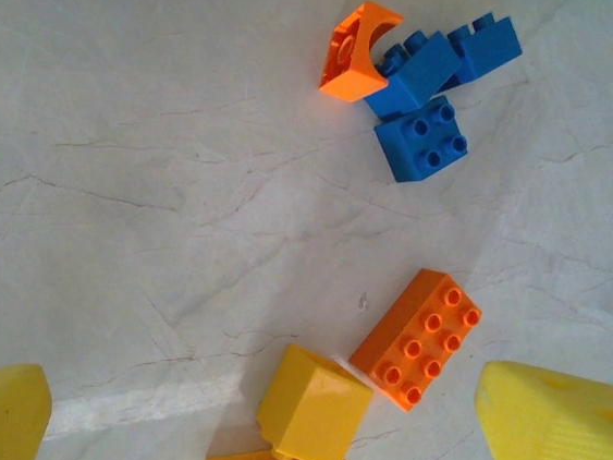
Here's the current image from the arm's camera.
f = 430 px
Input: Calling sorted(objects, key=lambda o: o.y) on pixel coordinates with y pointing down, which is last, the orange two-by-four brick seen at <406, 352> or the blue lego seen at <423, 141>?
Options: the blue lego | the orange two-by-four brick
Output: the orange two-by-four brick
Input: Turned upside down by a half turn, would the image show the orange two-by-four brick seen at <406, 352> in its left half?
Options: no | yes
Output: yes
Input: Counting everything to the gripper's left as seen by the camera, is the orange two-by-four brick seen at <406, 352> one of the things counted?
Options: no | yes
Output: no
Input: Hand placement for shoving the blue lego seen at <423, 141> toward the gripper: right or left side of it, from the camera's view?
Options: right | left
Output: right
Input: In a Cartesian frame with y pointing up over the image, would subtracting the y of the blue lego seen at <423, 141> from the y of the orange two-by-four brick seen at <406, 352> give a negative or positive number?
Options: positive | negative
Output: negative
